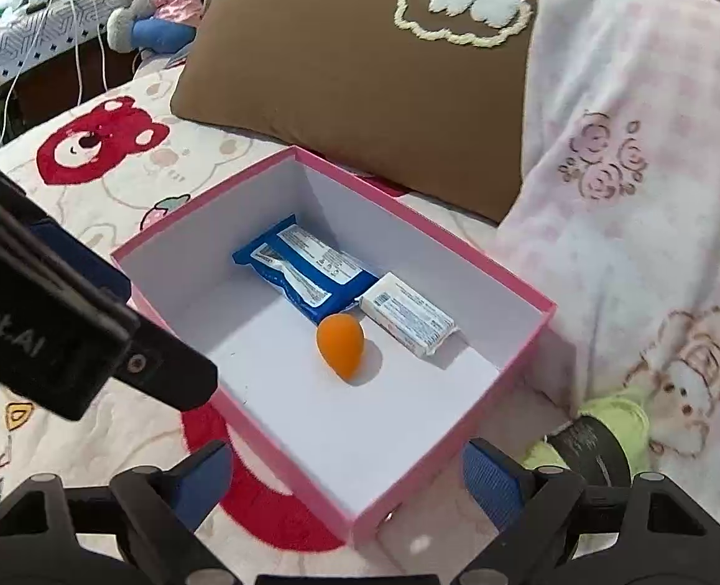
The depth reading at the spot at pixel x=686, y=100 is 25.4cm.
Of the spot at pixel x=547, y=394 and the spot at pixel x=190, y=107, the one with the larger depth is the spot at pixel x=190, y=107.
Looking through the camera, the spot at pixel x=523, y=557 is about 5.8cm away.
